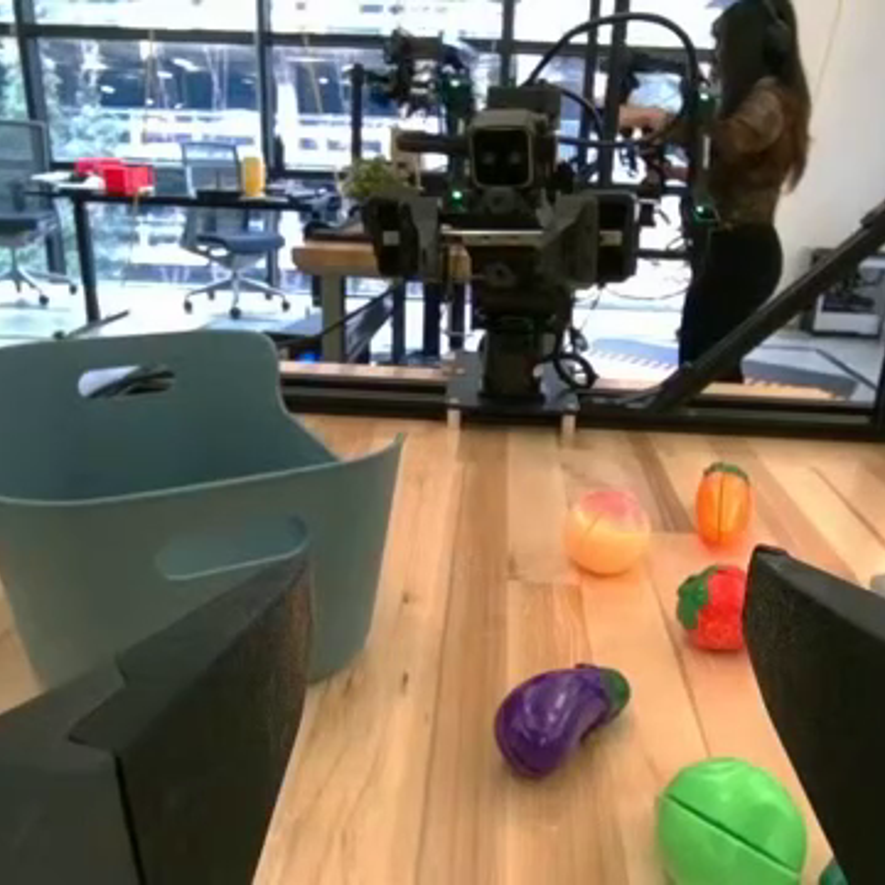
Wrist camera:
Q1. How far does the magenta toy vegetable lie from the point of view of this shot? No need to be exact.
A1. ~335 mm

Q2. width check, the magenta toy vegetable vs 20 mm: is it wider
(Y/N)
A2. Y

